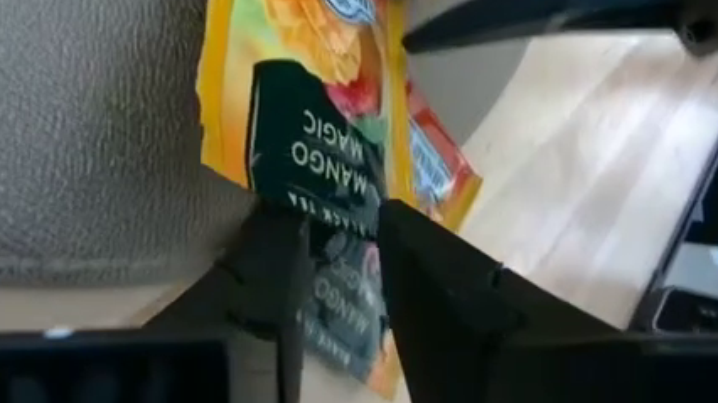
**Lining up with the orange Mango Magic tea sachet near (295,37) — what's the left/right and up/down move for the gripper? No need to be exact. Write numbers in words.**
Left one centimetre, up three centimetres.

**Along the gripper's forward direction, how far do the fingertips have left to the orange Mango Magic tea sachet near (295,37)? No need to be exact. Write numbers in words.**
One centimetre.

